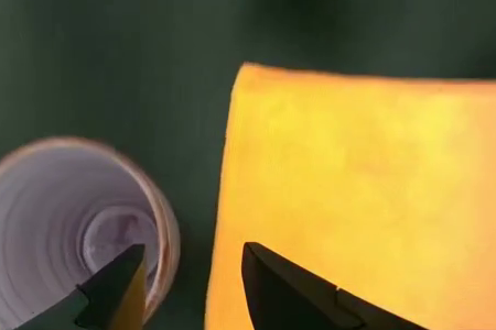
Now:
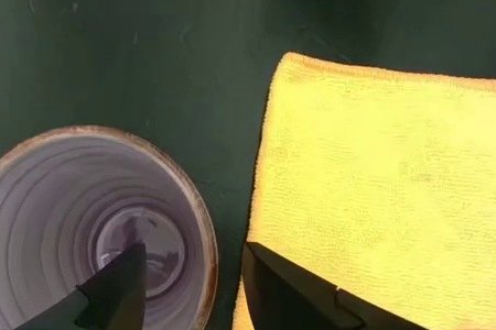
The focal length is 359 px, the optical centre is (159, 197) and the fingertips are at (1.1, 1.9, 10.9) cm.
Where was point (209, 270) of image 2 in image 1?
[172, 259]
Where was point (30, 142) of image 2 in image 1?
[18, 152]
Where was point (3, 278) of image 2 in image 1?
[4, 276]
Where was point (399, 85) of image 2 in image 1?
[345, 88]
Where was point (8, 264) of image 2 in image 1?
[7, 261]
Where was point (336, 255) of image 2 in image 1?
[296, 243]
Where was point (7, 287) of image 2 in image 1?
[8, 284]
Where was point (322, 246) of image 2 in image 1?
[283, 236]
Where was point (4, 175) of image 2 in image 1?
out of view
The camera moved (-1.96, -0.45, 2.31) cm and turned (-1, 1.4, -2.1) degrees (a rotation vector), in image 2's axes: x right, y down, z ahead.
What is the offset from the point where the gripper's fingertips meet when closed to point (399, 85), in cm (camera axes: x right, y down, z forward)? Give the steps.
Match in image 1: (345, 88)
Lens distortion: small
Corrected for the turn = (345, 88) rotated by (1, -1.4, 2.1) degrees = (339, 89)
Parallax in x = 339 - 399 = -60 px
Pixels from centre = 339 - 159 = 180 px
Depth = (focal length × move right - pixels from centre × move ahead) / parallax = (359 × (-1.96) - 180 × 2.31) / (-60) = (-703.64 - 415.8) / (-60) = -1119.44 / (-60) = 18.7 cm
Right of the camera ≈ 12.7 cm
Down from the camera ≈ -5.9 cm
Offset = (right, down, depth) - fingertips = (12.7, -5.9, 18.7) - (1.1, 1.9, 10.9) = (11.6, -7.8, 7.8) cm
Between the fingers? no
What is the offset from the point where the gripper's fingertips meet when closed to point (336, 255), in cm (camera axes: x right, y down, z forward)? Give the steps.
Match in image 1: (296, 243)
Lens distortion: small
Corrected for the turn = (296, 243) rotated by (1, -1.4, 2.1) degrees = (284, 241)
Parallax in x = 284 - 336 = -52 px
Pixels from centre = 284 - 159 = 125 px
Depth = (focal length × move right - pixels from centre × move ahead) / parallax = (359 × (-1.96) - 125 × 2.31) / (-52) = (-703.64 - 288.75) / (-52) = -992.39 / (-52) = 19.1 cm
Right of the camera = (x - centre x) × depth / focal length = (336 - 159) × 19.1 / 359 = 9.4 cm
Down from the camera = (y - centre y) × depth / focal length = (255 - 197) × 19.1 / 359 = 3.1 cm
Offset = (right, down, depth) - fingertips = (9.4, 3.1, 19.1) - (1.1, 1.9, 10.9) = (8.3, 1.2, 8.2) cm
Between the fingers? no
